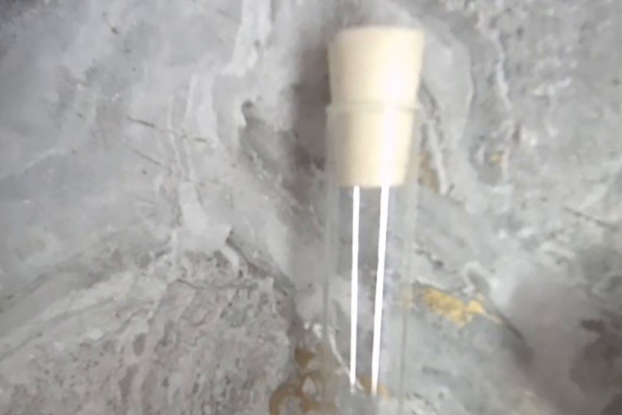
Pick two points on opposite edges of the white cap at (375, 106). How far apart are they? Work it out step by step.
Real size ≈ 1.3 cm
Edge pixels: (329, 106), (417, 106)
Apparent size = 417 − 329 = 88 px
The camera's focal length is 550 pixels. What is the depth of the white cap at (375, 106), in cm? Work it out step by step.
Distance from the camera = focal length × real size ÷ apparent size = 550 × 1.3 ÷ 88 = 8.1 cm
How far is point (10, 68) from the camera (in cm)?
10.1
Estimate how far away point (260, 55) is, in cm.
9.6
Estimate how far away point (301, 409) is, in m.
0.109
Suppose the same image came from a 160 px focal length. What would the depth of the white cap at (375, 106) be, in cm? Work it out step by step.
Distance from the camera = focal length × real size ÷ apparent size = 160 × 1.3 ÷ 88 = 2.4 cm
